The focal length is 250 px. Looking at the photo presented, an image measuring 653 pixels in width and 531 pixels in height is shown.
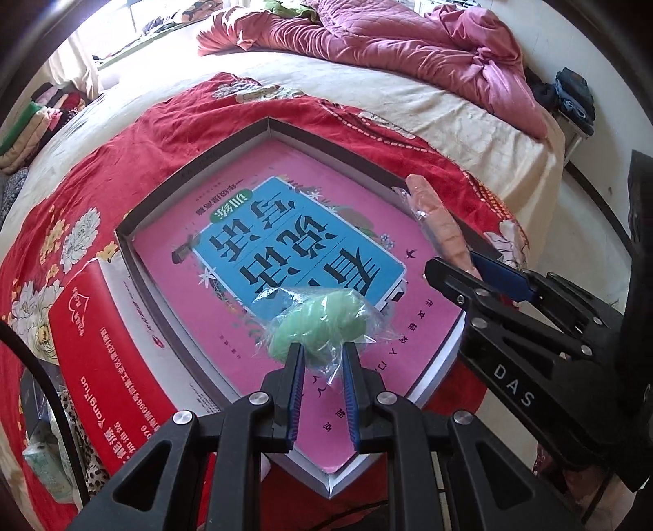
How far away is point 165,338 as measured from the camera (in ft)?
0.49

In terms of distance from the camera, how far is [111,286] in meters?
0.12

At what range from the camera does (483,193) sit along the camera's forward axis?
23.4 centimetres

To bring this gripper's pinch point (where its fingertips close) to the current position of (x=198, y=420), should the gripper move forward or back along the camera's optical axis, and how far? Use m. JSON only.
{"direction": "back", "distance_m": 0.063}

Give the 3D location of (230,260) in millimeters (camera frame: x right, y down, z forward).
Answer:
(-81, -21, 206)

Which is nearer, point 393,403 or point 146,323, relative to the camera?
point 393,403

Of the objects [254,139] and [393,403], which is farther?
[254,139]

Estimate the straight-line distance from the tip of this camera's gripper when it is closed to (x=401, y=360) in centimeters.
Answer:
7.3

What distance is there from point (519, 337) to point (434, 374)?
0.09m

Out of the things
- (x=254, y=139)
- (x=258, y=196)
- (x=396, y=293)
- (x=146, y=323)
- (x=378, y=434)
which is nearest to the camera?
(x=378, y=434)

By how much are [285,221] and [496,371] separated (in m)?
0.20

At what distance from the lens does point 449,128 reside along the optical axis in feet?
1.00

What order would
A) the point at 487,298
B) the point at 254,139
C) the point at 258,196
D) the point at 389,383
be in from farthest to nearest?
the point at 254,139, the point at 258,196, the point at 389,383, the point at 487,298

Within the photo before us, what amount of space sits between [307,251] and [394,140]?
189 millimetres

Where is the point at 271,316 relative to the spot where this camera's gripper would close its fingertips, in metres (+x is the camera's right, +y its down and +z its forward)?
(-0.040, -0.011, 0.056)

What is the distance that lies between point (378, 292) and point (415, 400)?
87 mm

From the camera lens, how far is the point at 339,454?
14.3 centimetres

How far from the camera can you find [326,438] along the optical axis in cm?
14.9

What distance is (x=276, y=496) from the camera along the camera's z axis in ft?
0.44

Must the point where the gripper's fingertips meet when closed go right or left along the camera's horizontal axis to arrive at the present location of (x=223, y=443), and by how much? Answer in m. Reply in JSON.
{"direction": "left", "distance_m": 0.027}

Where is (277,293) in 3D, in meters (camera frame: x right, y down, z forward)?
(-0.036, 0.006, 0.194)

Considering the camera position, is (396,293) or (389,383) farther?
(396,293)

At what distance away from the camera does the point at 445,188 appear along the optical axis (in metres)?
0.24

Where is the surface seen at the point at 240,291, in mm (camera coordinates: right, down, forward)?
(-67, 5, 195)

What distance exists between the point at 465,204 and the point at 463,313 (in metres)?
0.13

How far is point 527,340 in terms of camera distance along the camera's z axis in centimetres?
7.3

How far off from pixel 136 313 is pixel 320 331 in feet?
0.39
